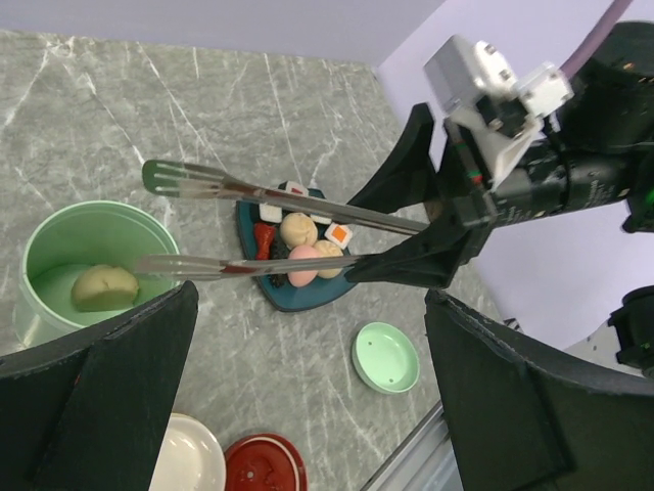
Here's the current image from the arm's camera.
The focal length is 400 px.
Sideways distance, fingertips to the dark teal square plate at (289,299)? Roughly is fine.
0.05 m left.
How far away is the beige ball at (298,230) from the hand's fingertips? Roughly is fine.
0.43 m.
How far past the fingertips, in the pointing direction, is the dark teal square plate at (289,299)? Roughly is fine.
0.21 m.
